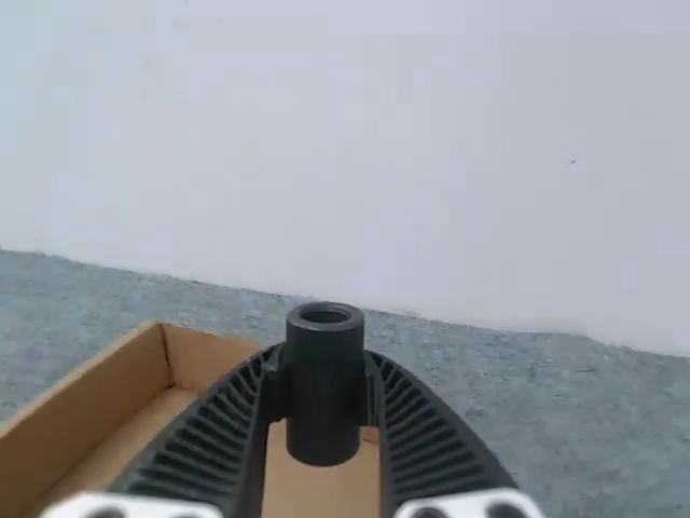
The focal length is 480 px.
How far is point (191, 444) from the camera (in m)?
0.088
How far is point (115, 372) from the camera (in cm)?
26.3
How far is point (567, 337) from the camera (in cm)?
40.6
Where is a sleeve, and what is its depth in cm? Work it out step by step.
Pixel: (325, 400)
Edge pixels: (286, 384), (366, 384)
Span in pixels = 366 - 286 = 80 px
True span ≈ 2.0 cm
Distance from the camera = focal length · true span / span in pixels = 480 · 2.0 / 80 = 12.0 cm
